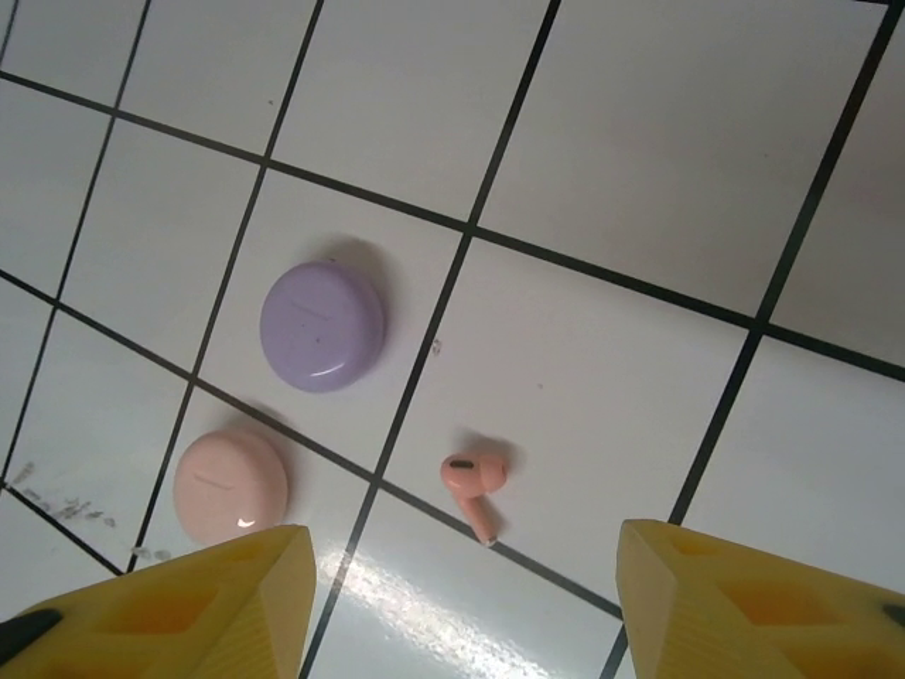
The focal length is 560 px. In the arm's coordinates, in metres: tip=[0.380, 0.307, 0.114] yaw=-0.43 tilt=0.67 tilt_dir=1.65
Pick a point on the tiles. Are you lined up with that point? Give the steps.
Tiles: at (637, 186)
Spot straight below the gripper: (569, 477)
Gap right in the image ≈ 0.026 m
Gap up in the image ≈ 0.094 m
Image right, in the arm's axes = (cos(yaw), sin(yaw)) = (cos(-0.43), sin(-0.43)) = (0.909, -0.417)
Image up, in the arm's axes = (-sin(yaw), cos(yaw)) = (0.417, 0.909)
Move = gap right · image right + gap up · image up = 0.026 · (0.909, -0.417) + 0.094 · (0.417, 0.909) = (0.063, 0.075) m
New position = tip + move = (0.380, 0.307) + (0.063, 0.075) = (0.443, 0.382) m
Distance to move = √(0.063² + 0.075²) = 0.098 m
Lined up (within 0.02 m)? 0.098 ≥ 0.02, so no
